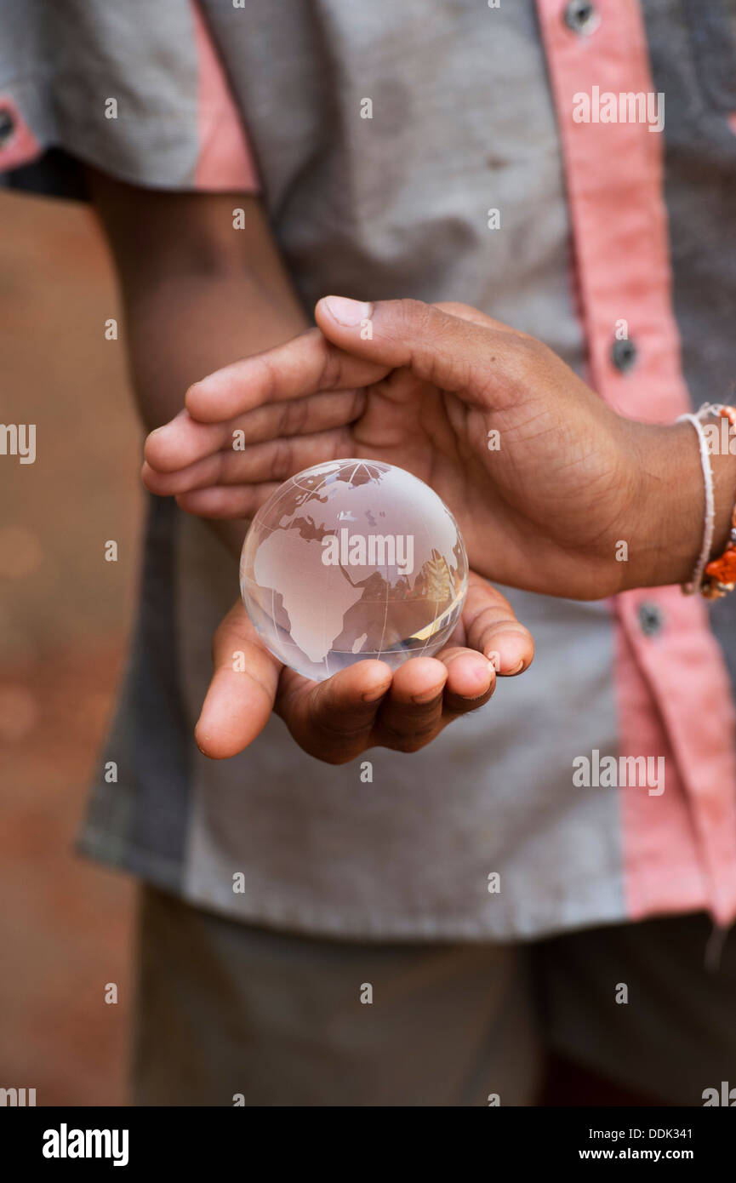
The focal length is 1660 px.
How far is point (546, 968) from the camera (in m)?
0.629
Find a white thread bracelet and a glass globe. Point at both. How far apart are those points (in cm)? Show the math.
White thread bracelet: at (709, 500), depth ≈ 46.2 cm
Glass globe: at (351, 567), depth ≈ 42.3 cm
Gap across the image ≈ 10.1 cm
Depth gap = 46.2 - 42.3 = 3.9 cm
Total distance = sqrt(gap across the image^2 + depth gap^2) = sqrt(10.1^2 + 3.9^2) = 10.8 cm
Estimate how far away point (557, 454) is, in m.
0.443
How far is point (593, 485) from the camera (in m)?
0.449
